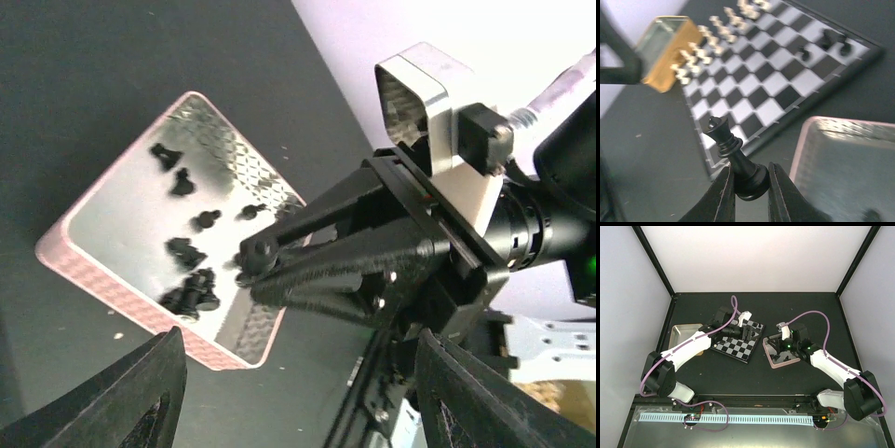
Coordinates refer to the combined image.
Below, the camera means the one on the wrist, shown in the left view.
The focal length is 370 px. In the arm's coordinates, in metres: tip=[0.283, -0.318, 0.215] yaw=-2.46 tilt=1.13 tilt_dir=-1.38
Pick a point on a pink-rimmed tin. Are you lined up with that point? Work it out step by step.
Pink-rimmed tin: pixel (102, 271)
Spot straight below the gripper: (67, 384)
Gap right in the image ≈ -0.011 m (measured in the arm's xy plane; from this camera angle, the point appears right of the landing spot)
Gap up in the image ≈ 0.059 m
Image right, in the arm's axes = (cos(yaw), sin(yaw)) = (cos(-2.46), sin(-2.46)) = (-0.777, -0.630)
Image up, in the arm's axes = (-sin(yaw), cos(yaw)) = (0.630, -0.777)
Move = gap right × image right + gap up × image up = -0.011 × (-0.777, -0.630) + 0.059 × (0.630, -0.777) = (0.046, -0.039) m
New position = tip + move = (0.283, -0.318) + (0.046, -0.039) = (0.329, -0.357) m
Distance to move = √(0.046² + (-0.039)²) = 0.060 m
Lined up (within 0.02 m)? 0.060 ≥ 0.02, so no
